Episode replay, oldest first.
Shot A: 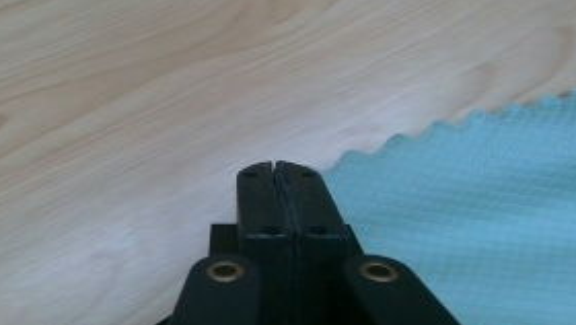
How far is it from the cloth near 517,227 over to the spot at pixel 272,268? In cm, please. Roughly 8.6 cm
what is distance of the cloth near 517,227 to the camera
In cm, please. Roughly 13.3 cm
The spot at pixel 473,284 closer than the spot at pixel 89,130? Yes
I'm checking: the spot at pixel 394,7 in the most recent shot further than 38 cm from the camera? No
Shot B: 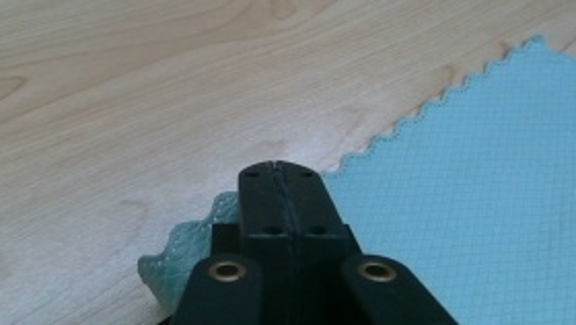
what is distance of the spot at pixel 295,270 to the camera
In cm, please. Roughly 8.1 cm
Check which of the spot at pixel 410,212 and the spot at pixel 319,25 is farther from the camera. The spot at pixel 319,25
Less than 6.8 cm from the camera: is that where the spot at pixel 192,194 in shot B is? No
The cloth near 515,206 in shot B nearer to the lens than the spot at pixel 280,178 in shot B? No
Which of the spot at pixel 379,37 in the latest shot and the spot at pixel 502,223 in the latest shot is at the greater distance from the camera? The spot at pixel 379,37 in the latest shot
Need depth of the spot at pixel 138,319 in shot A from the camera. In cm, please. Roughly 11.6 cm
